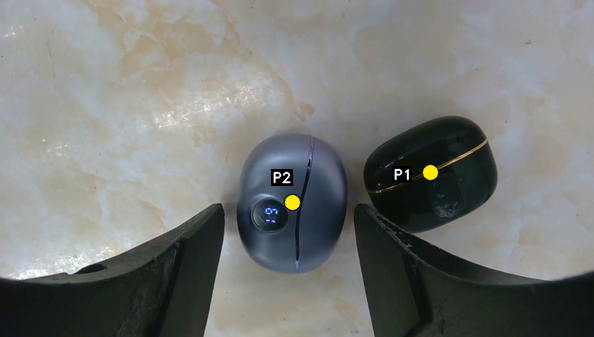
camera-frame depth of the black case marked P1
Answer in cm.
12.2 centimetres.
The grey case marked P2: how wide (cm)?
4.5 centimetres.
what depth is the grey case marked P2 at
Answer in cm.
12.1 centimetres.
